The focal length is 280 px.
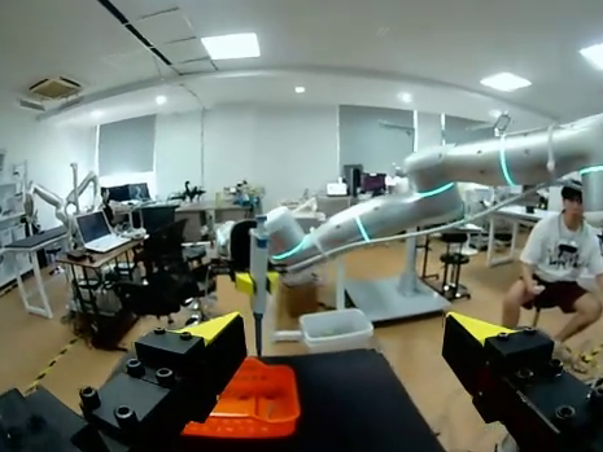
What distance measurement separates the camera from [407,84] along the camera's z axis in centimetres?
337.5

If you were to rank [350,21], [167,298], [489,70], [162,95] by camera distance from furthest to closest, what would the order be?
1. [162,95]
2. [489,70]
3. [350,21]
4. [167,298]

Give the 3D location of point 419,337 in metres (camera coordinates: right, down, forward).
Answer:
(0.843, 0.839, 1.781)

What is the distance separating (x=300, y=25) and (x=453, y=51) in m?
1.710

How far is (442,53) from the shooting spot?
2.386 m

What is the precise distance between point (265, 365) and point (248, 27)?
2742 millimetres

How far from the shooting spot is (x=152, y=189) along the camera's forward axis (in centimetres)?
499.3

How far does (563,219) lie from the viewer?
1039 mm

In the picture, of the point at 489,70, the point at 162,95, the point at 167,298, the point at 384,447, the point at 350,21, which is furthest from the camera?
the point at 162,95

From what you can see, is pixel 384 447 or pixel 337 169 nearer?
pixel 384 447

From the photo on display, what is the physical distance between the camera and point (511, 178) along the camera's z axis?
37.4 cm

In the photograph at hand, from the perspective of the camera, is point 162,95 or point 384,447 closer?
point 384,447

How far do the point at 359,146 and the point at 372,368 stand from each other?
5.043 m

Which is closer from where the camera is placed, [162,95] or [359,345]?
[359,345]

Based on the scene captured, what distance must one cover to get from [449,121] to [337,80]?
3.113 meters

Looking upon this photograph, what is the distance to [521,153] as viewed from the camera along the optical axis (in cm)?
33.8

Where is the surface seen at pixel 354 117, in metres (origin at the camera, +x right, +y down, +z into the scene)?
(0.999, -2.135, 5.021)

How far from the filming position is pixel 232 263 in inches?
17.71

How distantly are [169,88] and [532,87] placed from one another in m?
5.419

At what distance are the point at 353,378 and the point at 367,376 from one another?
33mm

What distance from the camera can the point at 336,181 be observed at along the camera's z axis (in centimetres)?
515.6

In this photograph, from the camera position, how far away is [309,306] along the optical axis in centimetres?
231.1

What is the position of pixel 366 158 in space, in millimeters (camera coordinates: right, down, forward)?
(1256, -1327, 5189)
